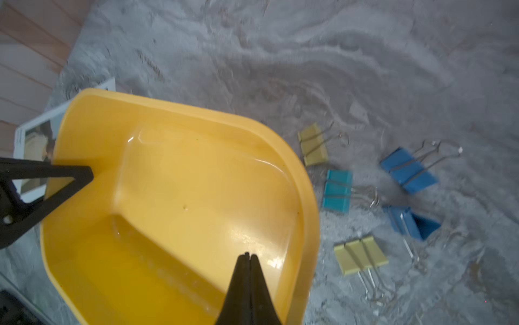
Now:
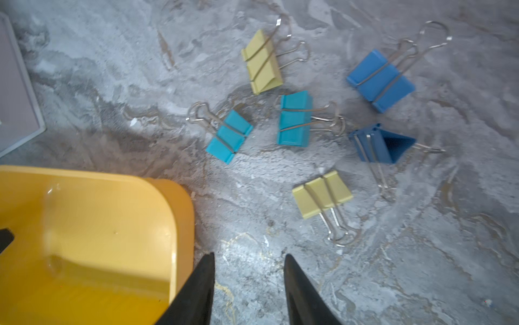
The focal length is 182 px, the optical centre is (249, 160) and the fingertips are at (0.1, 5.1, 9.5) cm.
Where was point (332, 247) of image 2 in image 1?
[369, 307]
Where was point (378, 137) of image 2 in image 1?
[409, 217]
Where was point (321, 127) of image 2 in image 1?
[359, 198]
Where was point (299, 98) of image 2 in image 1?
[343, 175]
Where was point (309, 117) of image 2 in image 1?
[350, 190]
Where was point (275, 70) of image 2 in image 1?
[324, 153]
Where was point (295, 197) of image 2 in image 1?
[335, 254]
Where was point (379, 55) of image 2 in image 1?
[406, 152]
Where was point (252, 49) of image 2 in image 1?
[306, 134]
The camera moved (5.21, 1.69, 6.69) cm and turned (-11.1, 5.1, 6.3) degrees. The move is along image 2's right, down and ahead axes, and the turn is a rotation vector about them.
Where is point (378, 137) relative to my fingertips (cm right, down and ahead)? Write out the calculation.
In image 1: (409, 217)
Lens distortion: small, but non-square pixels can throw off triangulation
Estimated depth ≈ 15.0 cm
Right of the camera ≈ 10.7 cm
Down from the camera ≈ -1.7 cm
From the fingertips = (right, down, depth) − fingertips = (10.7, -1.7, 15.0) − (0.1, 5.1, 9.5) = (10.6, -6.8, 5.5) cm
Between the fingers? no
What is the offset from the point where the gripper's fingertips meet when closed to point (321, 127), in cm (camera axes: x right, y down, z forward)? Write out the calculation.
In image 1: (359, 198)
Lens distortion: small, but non-square pixels can throw off triangulation
Estimated depth ≈ 20.2 cm
Right of the camera ≈ 8.1 cm
Down from the camera ≈ -3.4 cm
From the fingertips = (right, down, depth) − fingertips = (8.1, -3.4, 20.2) − (0.1, 5.1, 9.5) = (8.0, -8.5, 10.7) cm
Between the fingers? no
